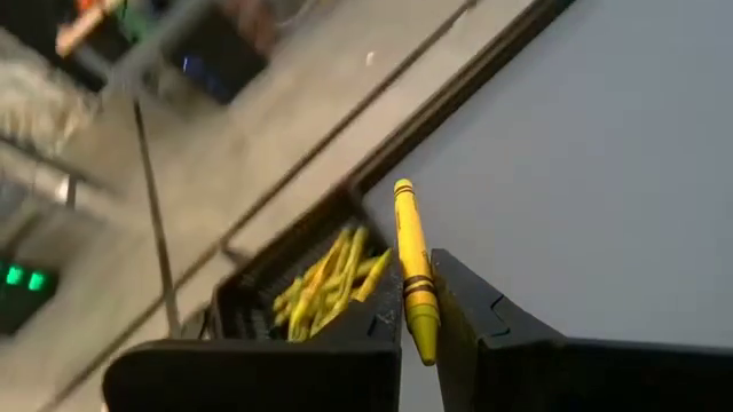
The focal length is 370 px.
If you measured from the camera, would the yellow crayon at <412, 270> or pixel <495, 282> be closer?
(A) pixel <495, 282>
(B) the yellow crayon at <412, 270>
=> (B)
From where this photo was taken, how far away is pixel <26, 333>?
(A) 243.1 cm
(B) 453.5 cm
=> (A)
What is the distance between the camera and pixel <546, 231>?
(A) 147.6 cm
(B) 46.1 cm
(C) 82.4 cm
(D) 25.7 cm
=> (D)
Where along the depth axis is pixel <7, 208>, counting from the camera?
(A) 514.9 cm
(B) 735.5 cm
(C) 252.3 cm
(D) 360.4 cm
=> (C)
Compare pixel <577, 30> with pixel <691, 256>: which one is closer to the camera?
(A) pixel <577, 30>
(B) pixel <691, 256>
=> (B)
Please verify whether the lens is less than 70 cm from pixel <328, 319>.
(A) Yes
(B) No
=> (A)
